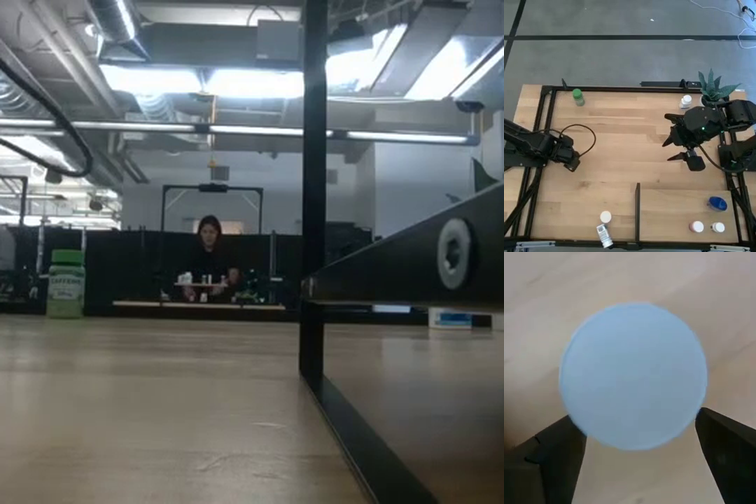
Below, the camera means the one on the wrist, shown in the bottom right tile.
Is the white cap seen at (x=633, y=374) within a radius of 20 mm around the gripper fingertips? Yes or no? no
